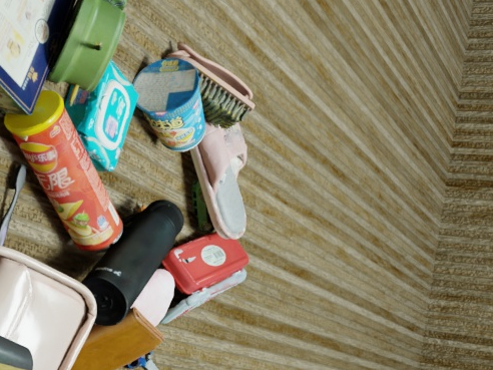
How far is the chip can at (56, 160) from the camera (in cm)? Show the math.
Edge pixels: (34, 106), (114, 243)
Real size parallel to the image plane ≈ 19.2 cm
Size in pixels = √((114 − 34)² + (243 − 106)²) = 159 px
Focal length ≈ 920 px
Distance = focal length × real size / size in pixels = 920 × 19.2 / 159 = 111.1 cm
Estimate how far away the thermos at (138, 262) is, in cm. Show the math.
Edge pixels: (178, 207), (95, 324)
Real size parallel to the image plane ≈ 18.7 cm
Size in pixels = √((178 − 95)² + (324 − 207)²) = 143 px
Distance = focal length × real size / size in pixels = 920 × 18.7 / 143 = 120.3 cm
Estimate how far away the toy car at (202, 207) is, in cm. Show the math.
Edge pixels: (194, 181), (207, 231)
Real size parallel to the image plane ≈ 8.2 cm
Size in pixels = √((207 − 194)² + (231 − 181)²) = 52 px
Distance = focal length × real size / size in pixels = 920 × 8.2 / 52 = 145.1 cm
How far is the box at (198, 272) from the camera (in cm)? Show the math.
Edge pixels: (160, 322), (246, 275)
Real size parallel to the image plane ≈ 15.7 cm
Size in pixels = √((246 − 160)² + (322 − 275)²) = 98 px
Distance = focal length × real size / size in pixels = 920 × 15.7 / 98 = 147.4 cm
